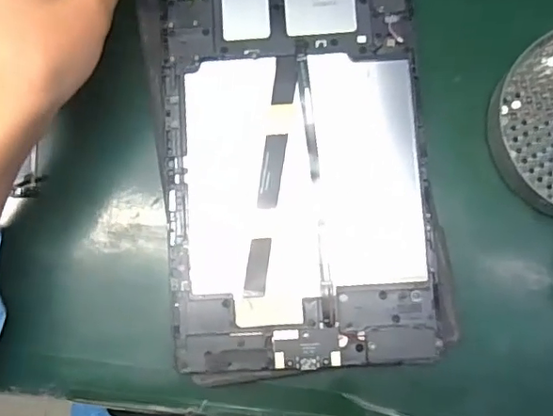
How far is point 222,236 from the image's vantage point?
0.31m

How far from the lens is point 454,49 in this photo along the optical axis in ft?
1.18

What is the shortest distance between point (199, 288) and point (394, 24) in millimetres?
191

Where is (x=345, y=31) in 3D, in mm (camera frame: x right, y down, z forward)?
(40, -104, 335)

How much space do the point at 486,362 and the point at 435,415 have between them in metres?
0.04

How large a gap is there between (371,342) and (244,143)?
0.438ft

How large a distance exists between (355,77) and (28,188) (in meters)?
0.21

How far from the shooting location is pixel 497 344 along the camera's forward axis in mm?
330

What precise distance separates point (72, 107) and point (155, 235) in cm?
9.8

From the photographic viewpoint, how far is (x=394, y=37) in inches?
13.04

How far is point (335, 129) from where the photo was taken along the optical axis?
32.4cm

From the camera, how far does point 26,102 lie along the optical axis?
9.84 inches

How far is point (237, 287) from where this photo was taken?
311mm

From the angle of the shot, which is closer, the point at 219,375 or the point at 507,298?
the point at 219,375

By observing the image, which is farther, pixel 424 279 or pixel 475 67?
pixel 475 67

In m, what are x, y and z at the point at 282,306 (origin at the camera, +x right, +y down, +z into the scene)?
(0.003, 0.055, 0.308)

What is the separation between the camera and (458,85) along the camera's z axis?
13.74 inches

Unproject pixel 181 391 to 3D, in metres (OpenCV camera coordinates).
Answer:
(-0.056, 0.107, 0.316)

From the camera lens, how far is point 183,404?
31.5cm

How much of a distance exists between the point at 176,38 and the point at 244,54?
42 mm
